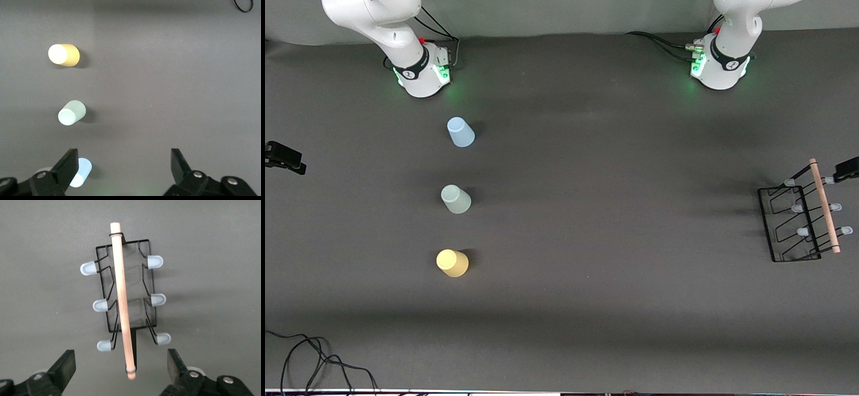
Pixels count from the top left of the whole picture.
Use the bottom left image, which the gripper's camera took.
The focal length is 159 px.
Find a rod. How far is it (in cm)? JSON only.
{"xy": [122, 302], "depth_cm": 24.1}
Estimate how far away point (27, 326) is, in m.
0.431
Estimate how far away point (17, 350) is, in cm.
44.8
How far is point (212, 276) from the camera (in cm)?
40.2
